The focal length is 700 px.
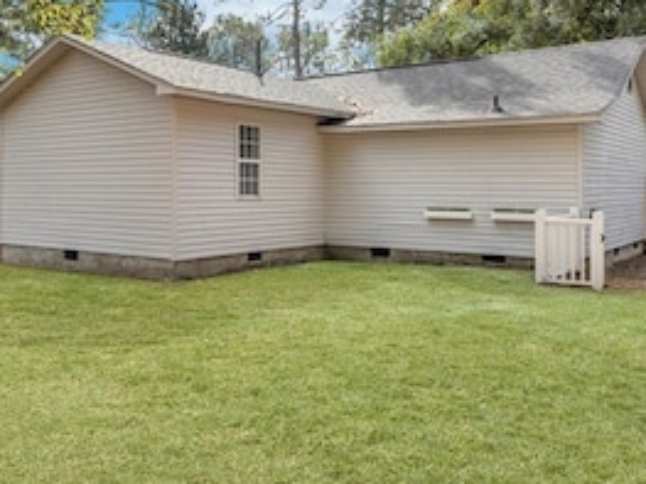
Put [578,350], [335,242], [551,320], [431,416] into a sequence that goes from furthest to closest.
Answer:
[335,242], [551,320], [578,350], [431,416]

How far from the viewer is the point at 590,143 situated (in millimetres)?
11550

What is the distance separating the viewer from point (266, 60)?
32802mm

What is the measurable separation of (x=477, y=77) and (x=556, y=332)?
25.5ft

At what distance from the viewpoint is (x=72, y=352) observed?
19.7ft

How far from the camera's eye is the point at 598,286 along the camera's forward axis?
9600mm

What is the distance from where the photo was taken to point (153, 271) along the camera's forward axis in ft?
33.9

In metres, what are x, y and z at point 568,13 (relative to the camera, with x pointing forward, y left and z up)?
(19.20, -6.61, 6.29)

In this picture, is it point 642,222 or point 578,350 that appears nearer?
point 578,350

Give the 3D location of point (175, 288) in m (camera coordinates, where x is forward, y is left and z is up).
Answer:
(9.41, 2.02, -0.60)

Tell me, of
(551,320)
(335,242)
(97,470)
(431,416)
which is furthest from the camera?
(335,242)

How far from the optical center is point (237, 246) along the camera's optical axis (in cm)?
1132

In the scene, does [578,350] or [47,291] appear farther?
[47,291]

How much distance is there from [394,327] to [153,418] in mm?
3136

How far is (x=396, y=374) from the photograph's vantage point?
549 centimetres

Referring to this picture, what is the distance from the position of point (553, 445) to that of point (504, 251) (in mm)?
7898

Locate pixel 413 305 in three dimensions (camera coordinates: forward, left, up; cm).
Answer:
(824, -100, -69)

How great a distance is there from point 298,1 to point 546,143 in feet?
59.6

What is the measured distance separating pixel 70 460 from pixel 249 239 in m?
7.89

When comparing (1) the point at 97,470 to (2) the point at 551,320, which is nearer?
(1) the point at 97,470

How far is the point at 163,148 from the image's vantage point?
9995 millimetres

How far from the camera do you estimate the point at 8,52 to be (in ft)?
66.1

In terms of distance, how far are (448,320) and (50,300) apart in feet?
15.3
